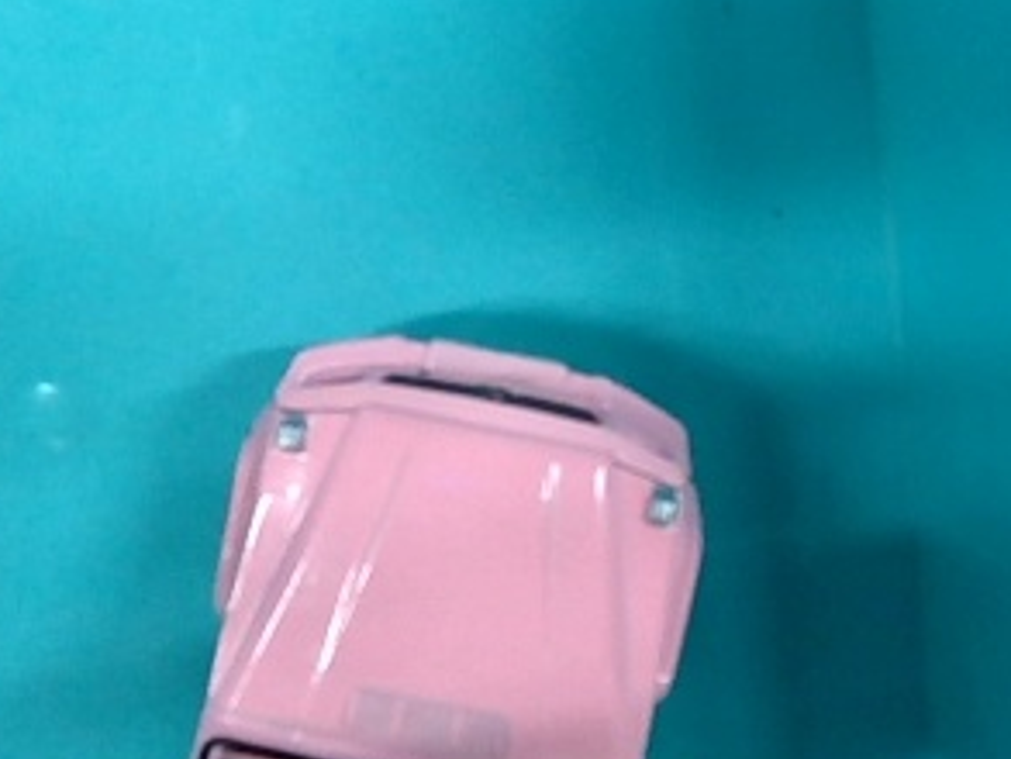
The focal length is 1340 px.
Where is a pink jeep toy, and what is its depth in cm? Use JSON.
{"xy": [457, 570], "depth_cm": 13.8}
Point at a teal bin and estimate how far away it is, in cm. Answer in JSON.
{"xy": [971, 18], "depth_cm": 14.7}
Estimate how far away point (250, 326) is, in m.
0.17
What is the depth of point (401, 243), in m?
0.17
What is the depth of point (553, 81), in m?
0.17
